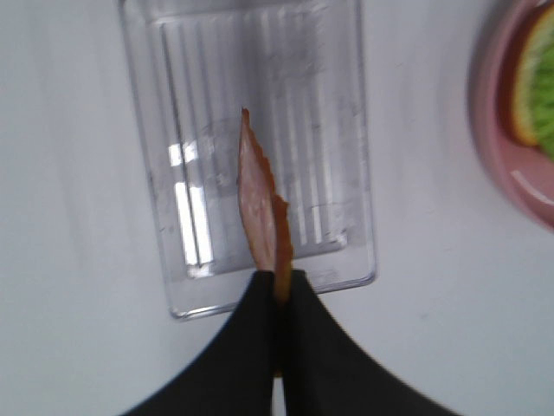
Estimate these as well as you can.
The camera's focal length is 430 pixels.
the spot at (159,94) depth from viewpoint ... 28.1 cm
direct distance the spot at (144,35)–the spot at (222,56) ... 5.0 cm
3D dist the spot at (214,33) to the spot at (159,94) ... 5.3 cm
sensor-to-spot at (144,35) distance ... 27.3 cm
